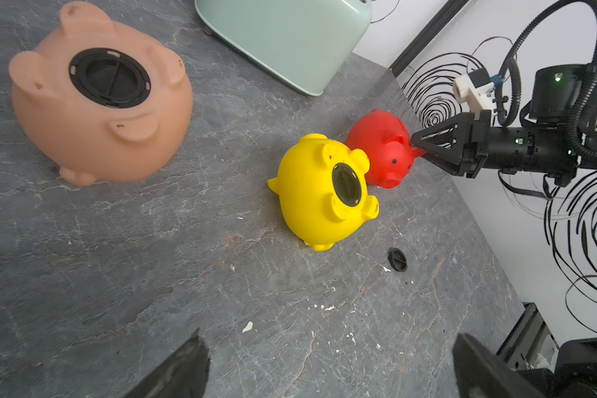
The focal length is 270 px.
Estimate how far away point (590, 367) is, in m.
0.339
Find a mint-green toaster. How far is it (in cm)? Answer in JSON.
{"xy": [271, 2], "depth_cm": 36.4}
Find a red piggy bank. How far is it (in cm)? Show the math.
Location: (378, 135)
Endpoints: (360, 119), (403, 177)
Size in the image = √((403 - 360)² + (177 - 119)²) = 72 px
Physical size ≈ 11.2 cm
Depth = focal length · physical size / size in the image = 270 · 11.2 / 72 = 42.0 cm
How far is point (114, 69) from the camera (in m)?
0.190
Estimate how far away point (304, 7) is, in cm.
36.6
